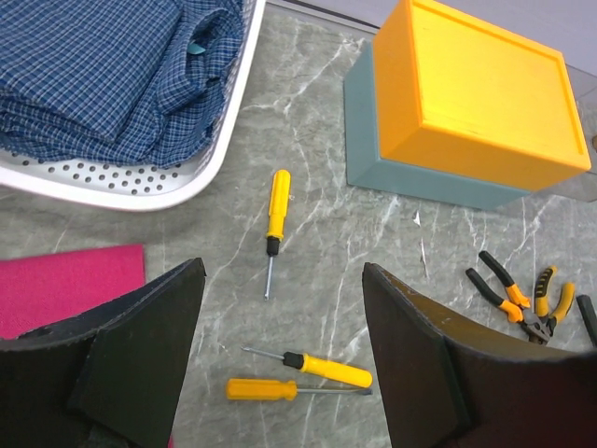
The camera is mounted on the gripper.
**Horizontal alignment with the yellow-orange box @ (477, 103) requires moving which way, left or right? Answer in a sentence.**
Pretty sure it's right.

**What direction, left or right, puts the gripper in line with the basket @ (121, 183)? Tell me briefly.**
Easy: left.

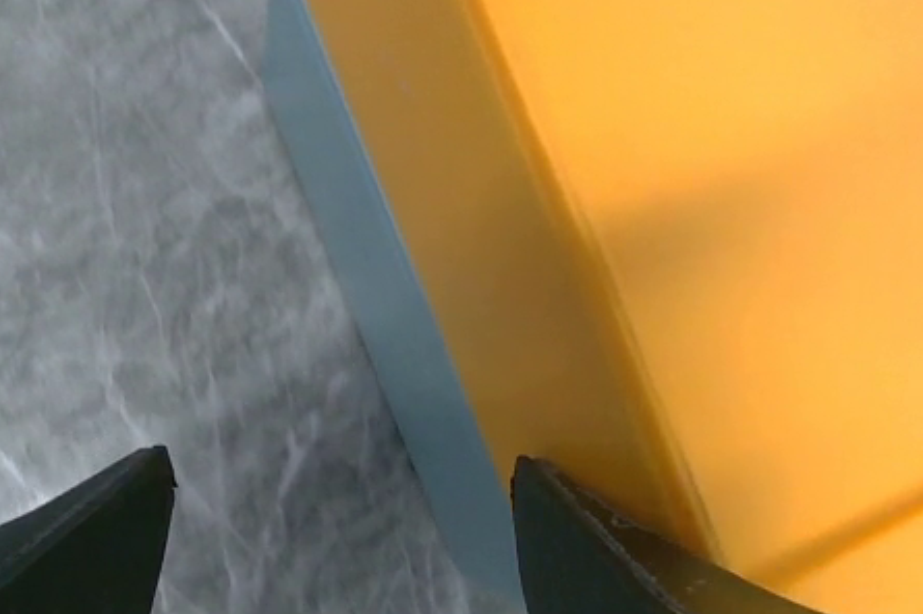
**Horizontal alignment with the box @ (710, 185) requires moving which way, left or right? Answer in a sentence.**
Pretty sure it's right.

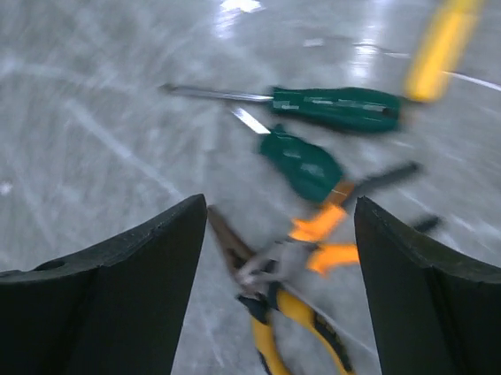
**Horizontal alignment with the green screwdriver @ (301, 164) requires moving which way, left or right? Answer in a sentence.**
Pretty sure it's right.

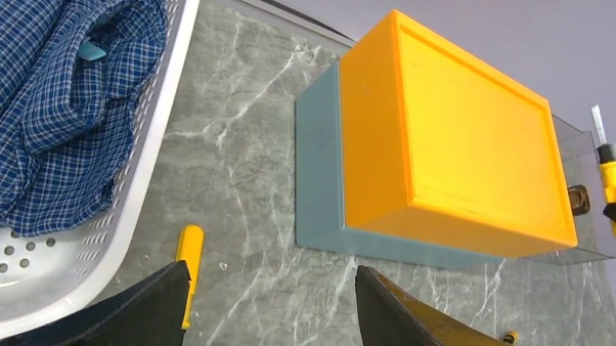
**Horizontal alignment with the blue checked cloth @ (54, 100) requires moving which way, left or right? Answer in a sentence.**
Pretty sure it's left.

